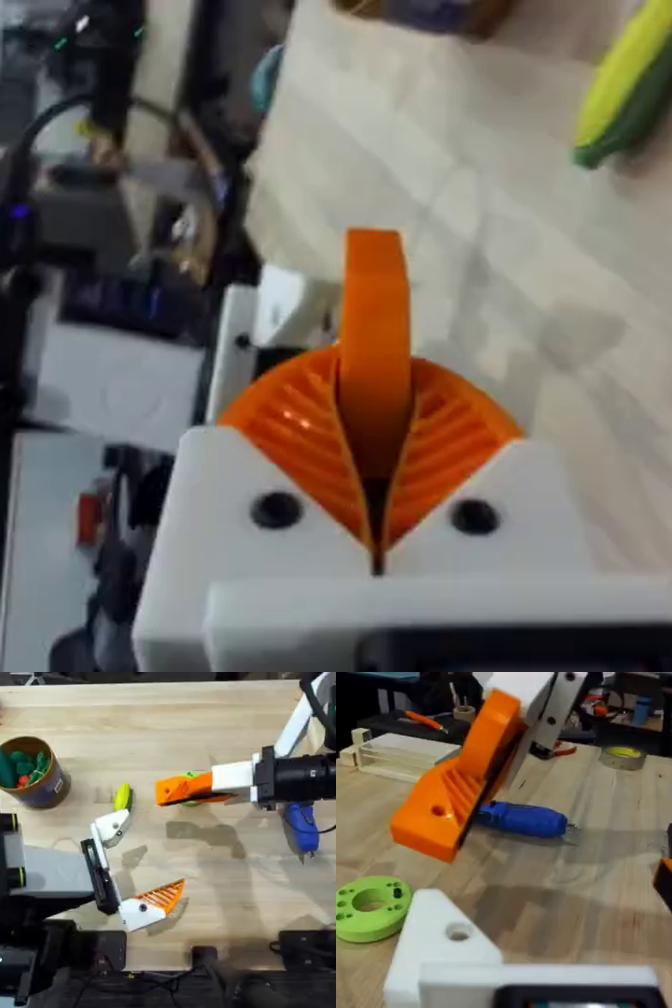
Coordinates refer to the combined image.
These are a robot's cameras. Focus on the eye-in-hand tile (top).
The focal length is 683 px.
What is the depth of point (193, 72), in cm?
202.9
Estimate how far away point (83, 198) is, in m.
3.113
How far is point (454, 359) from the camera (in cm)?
49.1
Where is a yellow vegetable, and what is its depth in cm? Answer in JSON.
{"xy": [635, 69], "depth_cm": 33.0}
